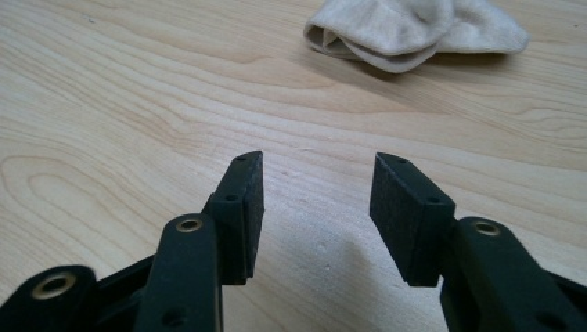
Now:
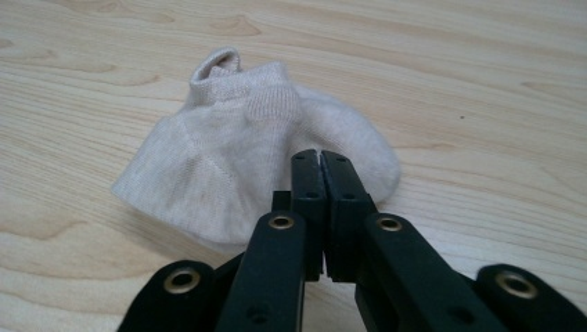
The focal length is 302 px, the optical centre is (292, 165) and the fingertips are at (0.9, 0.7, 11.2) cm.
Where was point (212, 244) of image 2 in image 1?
[386, 59]
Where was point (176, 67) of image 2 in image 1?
out of view
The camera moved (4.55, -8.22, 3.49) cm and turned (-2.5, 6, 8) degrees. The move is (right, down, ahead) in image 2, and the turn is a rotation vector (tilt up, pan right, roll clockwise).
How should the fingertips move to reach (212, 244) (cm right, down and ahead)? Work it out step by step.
Match in image 1: (386, 59)
Lens distortion: small
Without the rotation = (386, 59) rotated by (2.5, -6, -8) degrees = (337, 37)
Parallax in y = 37 - 244 = -207 px
Pixels from centre = 37 - 165 = -128 px
Depth = (focal length · move down - pixels from centre · move ahead) / parallax = (302 · (-8.22) - (-128) · 3.49) / (-207) = (-2482.44 - (-446.72)) / (-207) = -2035.72 / (-207) = 9.8 cm
Right of the camera = (x - centre x) · depth / focal length = (212 - 292) · 9.8 / 302 = -2.6 cm
Down from the camera = (y - centre y) · depth / focal length = (244 - 165) · 9.8 / 302 = 2.6 cm
Offset = (right, down, depth) - fingertips = (-2.6, 2.6, 9.8) - (0.9, 0.7, 11.2) = (-3.5, 1.9, -1.4) cm
If I closed now, would that point be between the fingertips? maybe
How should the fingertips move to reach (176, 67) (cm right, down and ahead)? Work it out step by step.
Match in image 1: out of view, so can't triangulate
Depth by eye ≈ 19.6 cm
Right of the camera ≈ -7.6 cm
Down from the camera ≈ -6.5 cm
Offset = (right, down, depth) - fingertips = (-7.6, -6.5, 19.6) - (0.9, 0.7, 11.2) = (-8.5, -7.2, 8.4) cm
If I closed now, would that point be between the fingertips? no
